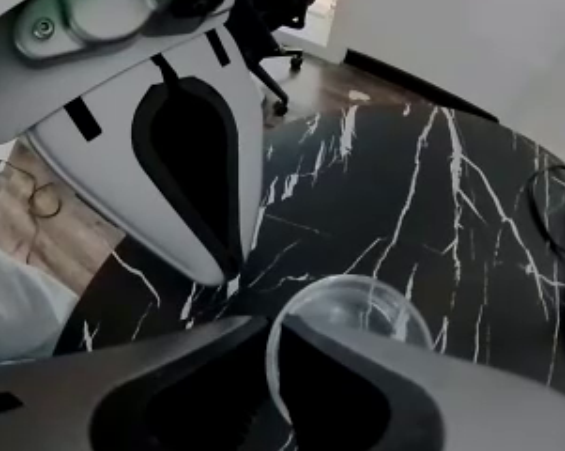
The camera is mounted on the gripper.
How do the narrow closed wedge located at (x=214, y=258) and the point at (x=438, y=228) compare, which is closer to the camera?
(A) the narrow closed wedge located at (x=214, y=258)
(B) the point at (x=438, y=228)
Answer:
A
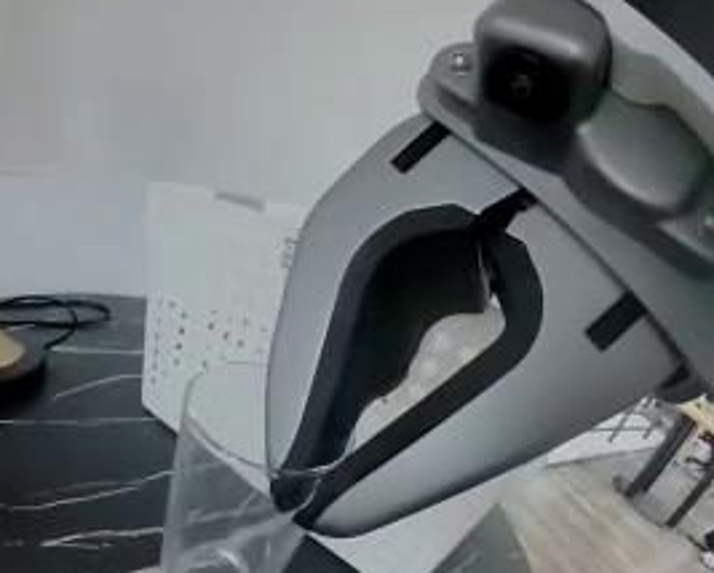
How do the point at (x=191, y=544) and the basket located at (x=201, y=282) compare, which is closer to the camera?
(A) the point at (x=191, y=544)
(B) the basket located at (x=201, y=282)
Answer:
A
